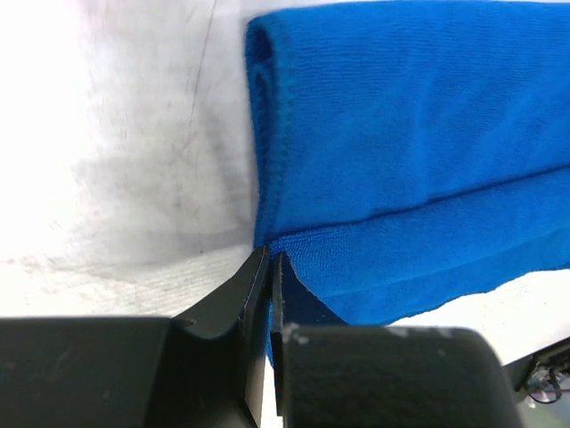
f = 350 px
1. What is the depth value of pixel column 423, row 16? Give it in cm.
12.4 cm
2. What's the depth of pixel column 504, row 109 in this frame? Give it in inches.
6.5 in
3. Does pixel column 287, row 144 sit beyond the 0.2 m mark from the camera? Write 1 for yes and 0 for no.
0
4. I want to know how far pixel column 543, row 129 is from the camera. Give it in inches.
7.1 in
